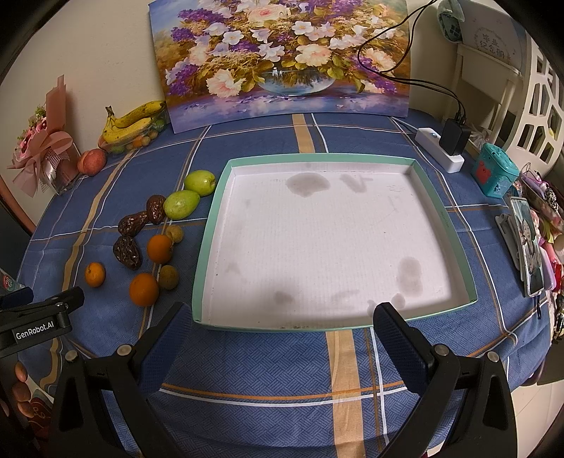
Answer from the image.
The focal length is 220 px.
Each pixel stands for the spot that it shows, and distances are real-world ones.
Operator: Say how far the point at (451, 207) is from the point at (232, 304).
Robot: Approx. 13.1 in.
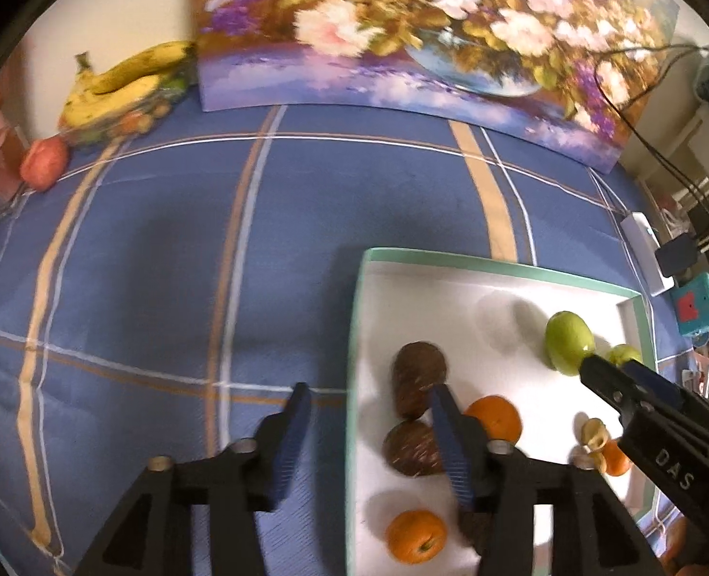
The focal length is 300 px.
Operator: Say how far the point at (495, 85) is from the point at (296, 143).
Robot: Approx. 9.2 in.
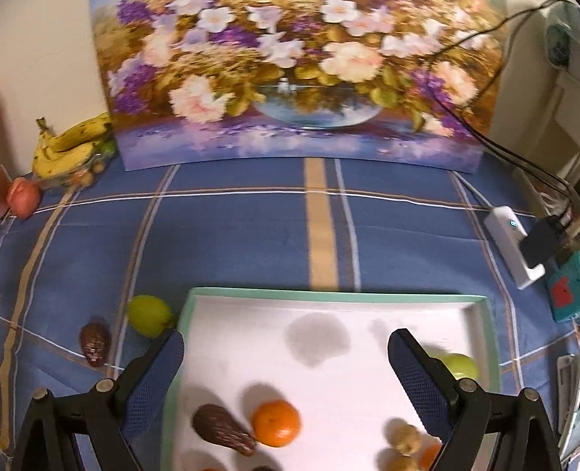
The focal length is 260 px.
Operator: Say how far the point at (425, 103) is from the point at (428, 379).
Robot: Approx. 13.8 in.
